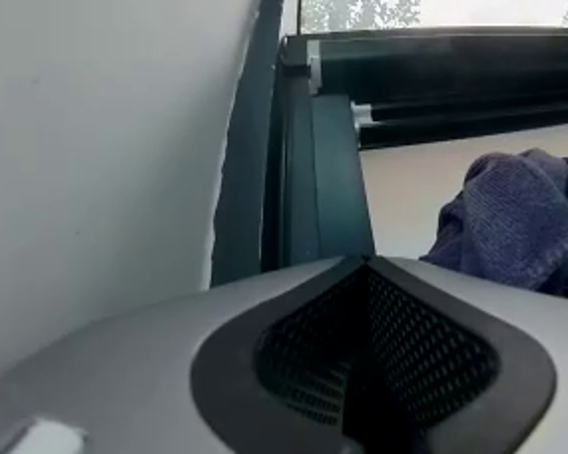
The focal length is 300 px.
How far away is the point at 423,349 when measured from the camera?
8.6 centimetres

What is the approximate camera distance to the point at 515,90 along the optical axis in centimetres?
21.0

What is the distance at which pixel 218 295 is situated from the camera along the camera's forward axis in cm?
9.4

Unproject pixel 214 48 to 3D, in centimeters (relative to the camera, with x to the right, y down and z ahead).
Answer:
(-5.7, -12.4, 19.6)

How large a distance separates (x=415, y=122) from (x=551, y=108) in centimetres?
15.5

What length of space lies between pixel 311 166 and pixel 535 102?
23.5 cm

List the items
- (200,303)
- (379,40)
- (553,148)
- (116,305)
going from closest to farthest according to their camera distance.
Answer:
(200,303)
(116,305)
(379,40)
(553,148)

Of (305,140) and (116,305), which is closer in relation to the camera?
(116,305)

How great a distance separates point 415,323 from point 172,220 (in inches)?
4.58

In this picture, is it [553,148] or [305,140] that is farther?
[553,148]

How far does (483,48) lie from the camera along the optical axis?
199 mm

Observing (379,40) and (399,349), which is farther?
(379,40)

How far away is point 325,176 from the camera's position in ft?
0.652

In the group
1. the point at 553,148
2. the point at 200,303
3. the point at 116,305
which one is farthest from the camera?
the point at 553,148

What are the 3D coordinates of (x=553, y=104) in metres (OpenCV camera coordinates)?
(0.269, -0.104, 0.209)

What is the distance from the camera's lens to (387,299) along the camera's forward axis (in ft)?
0.327

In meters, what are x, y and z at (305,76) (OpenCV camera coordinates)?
(0.015, -0.129, 0.240)

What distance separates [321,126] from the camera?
217 mm

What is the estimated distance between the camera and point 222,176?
0.688ft

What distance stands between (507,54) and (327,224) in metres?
0.231

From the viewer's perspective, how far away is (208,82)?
191 mm

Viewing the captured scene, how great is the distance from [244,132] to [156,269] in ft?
0.408

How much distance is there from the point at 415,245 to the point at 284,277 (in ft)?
0.630
